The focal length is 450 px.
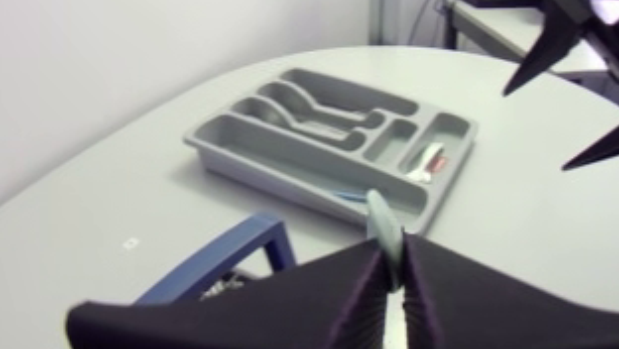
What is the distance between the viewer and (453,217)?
0.546 m

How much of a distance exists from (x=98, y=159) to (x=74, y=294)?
28.4 centimetres

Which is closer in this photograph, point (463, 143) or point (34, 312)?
point (34, 312)

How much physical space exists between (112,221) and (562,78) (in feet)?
2.993

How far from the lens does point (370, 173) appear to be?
1.892 feet

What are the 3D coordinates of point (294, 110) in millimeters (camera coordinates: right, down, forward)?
(-26, -109, 761)

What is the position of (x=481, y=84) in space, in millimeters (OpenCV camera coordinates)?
(343, -181, 844)

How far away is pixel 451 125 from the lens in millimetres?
687

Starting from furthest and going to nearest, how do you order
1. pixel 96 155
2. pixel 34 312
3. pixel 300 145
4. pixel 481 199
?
pixel 96 155, pixel 300 145, pixel 481 199, pixel 34 312

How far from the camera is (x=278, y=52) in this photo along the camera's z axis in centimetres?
110.7

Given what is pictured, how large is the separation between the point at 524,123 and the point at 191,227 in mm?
566

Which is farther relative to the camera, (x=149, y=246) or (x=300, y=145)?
(x=300, y=145)

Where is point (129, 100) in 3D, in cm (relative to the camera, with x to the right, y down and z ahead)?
(-34.4, -13.0, 79.8)

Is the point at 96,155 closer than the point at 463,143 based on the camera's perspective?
No

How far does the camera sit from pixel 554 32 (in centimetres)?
28.0

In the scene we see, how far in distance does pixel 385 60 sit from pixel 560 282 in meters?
0.658

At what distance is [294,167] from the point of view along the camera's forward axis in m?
0.645

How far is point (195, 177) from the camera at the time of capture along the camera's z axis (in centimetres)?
64.8

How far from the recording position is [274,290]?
7.0 centimetres

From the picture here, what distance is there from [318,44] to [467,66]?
0.462 metres

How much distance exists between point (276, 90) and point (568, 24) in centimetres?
55.0

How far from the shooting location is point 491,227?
0.524 m

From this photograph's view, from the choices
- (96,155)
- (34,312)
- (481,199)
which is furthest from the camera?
(96,155)
